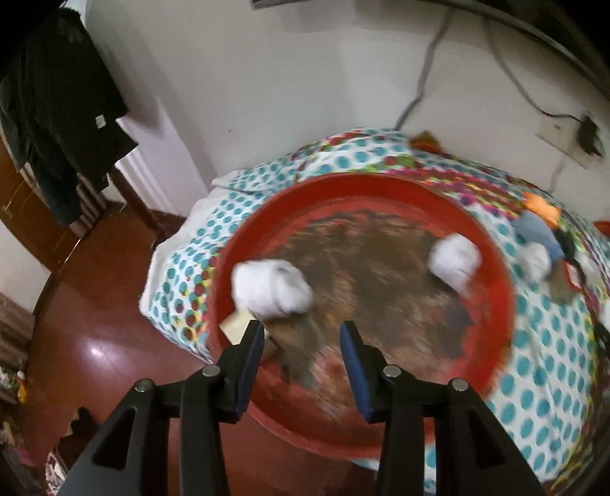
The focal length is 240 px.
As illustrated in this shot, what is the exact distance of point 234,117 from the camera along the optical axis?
524 millimetres

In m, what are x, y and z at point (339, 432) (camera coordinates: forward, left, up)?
(0.164, -0.034, -0.149)

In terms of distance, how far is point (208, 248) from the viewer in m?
0.450

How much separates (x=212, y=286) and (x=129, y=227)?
5.750 ft

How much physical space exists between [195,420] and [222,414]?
0.52 inches

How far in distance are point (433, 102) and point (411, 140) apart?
0.317 ft

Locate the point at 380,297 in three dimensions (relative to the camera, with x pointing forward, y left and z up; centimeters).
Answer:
(23.5, -8.3, -3.6)

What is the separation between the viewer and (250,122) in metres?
0.524

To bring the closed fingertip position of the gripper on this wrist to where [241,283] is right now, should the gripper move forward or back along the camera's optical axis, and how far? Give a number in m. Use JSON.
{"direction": "forward", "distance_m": 0.087}

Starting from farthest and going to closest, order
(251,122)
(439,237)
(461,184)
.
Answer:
(251,122) → (461,184) → (439,237)

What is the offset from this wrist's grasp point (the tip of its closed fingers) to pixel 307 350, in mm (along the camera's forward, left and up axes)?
(85, -6, -49)

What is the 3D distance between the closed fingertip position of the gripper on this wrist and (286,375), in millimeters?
103

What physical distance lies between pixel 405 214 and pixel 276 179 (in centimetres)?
33.7

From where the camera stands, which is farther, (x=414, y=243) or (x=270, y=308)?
(x=414, y=243)

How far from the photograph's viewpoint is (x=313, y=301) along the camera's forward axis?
0.244 metres

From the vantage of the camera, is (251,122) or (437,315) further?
(251,122)

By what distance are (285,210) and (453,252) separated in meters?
0.212

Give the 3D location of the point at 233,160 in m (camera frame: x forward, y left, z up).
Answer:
(0.669, 0.212, 0.326)

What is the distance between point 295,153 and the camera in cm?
51.2

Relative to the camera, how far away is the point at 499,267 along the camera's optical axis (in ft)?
0.624

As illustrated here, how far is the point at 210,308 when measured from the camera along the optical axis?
21.3 centimetres

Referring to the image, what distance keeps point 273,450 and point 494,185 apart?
94.5 centimetres

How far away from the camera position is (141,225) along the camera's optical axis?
140.2cm

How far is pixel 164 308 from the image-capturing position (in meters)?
0.412

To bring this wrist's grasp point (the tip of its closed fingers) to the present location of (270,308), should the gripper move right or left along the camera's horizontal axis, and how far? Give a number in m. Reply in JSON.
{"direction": "left", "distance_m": 0.027}

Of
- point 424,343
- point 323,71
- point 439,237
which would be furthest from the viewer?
point 323,71
